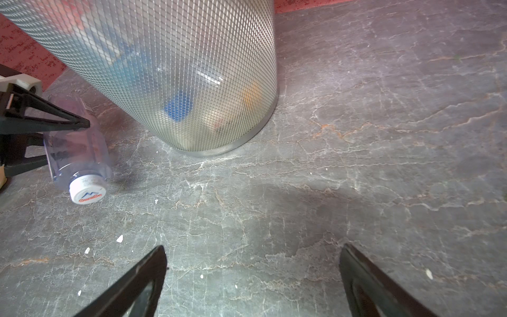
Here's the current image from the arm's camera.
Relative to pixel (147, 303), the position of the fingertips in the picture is higher.
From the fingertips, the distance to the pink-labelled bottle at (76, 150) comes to 10.3 inches.
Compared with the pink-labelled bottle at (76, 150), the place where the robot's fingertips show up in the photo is lower.
